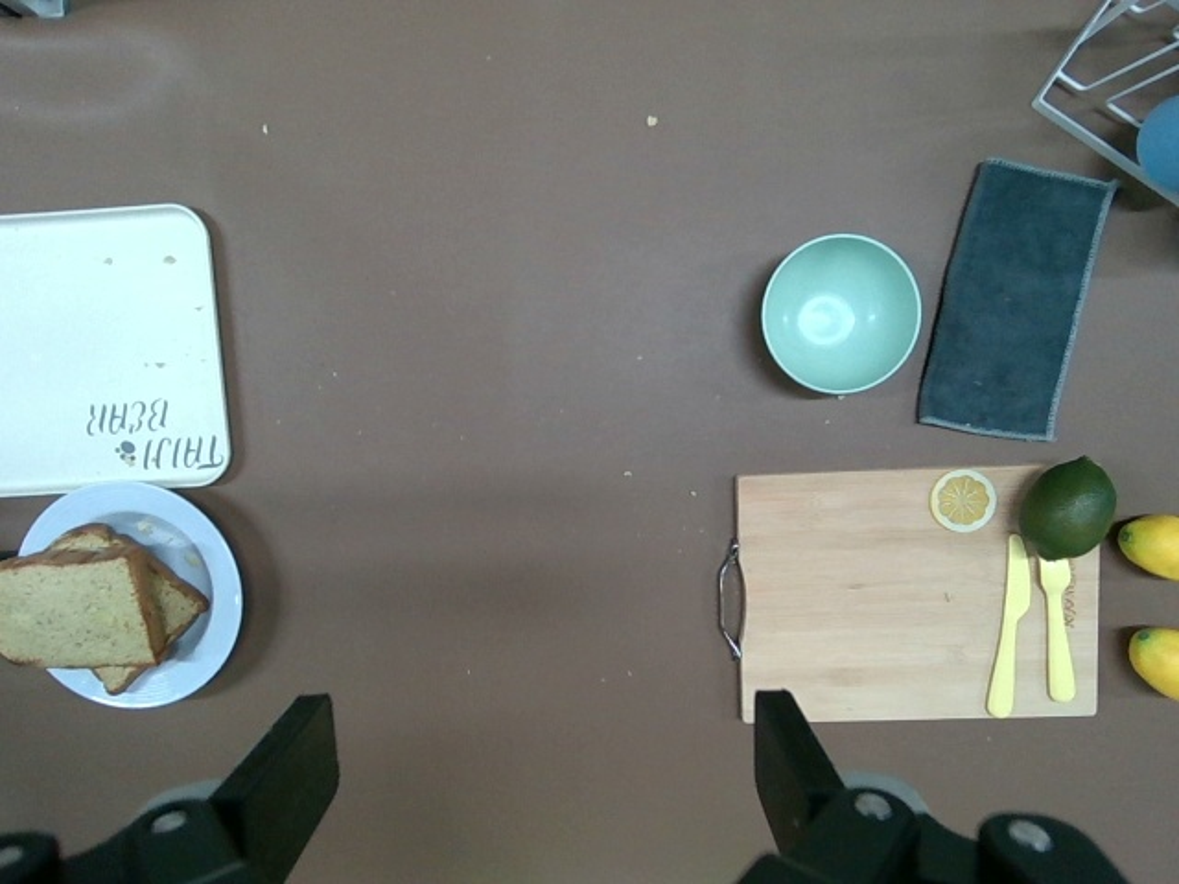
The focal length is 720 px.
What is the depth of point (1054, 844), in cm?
9.2
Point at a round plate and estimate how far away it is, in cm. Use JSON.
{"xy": [150, 514], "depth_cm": 66.6}
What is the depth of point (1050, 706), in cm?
65.8
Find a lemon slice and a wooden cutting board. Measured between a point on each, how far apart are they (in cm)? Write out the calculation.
Lemon slice: at (964, 498), depth ≈ 64.4 cm
Wooden cutting board: at (874, 606), depth ≈ 65.8 cm
Difference across the image ≈ 12.7 cm
Depth difference = 65.8 - 64.4 = 1.4 cm
Total distance = √(difference across the image² + depth difference²) = √(12.7² + 1.4²) = 12.8 cm
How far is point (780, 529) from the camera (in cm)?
65.6
